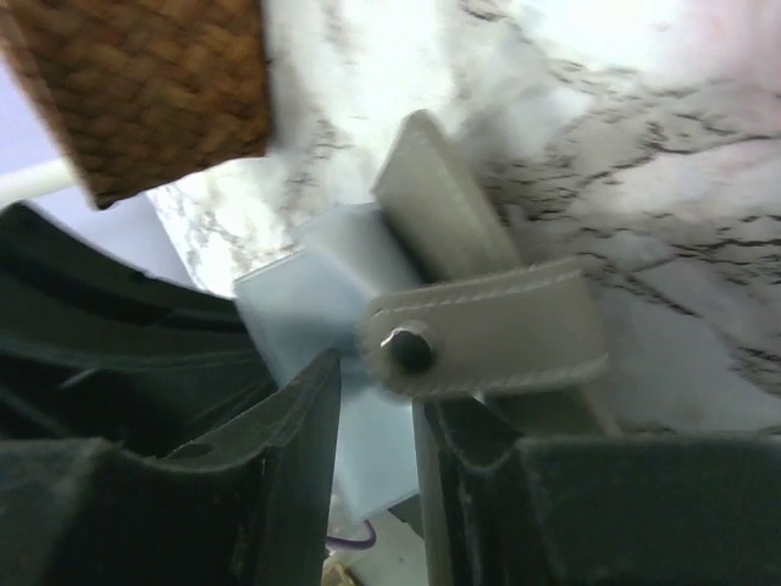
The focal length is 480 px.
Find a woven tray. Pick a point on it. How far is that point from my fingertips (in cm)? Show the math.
Where the fingertips would meet: pixel (374, 359), depth ≈ 14.9 cm
Woven tray: pixel (148, 88), depth ≈ 16.7 cm
Ahead = object depth - fingertip depth = 16.7 - 14.9 = 1.8 cm
Right of the fingertips ≈ -8.1 cm
Down from the fingertips ≈ -9.3 cm
Total distance = sqrt(ahead^2 + right^2 + down^2) = sqrt(1.8^2 + (-8.1)^2 + (-9.3)^2) = 12.5 cm
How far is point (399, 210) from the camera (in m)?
0.122
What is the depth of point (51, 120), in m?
0.157
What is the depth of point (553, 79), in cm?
10.0
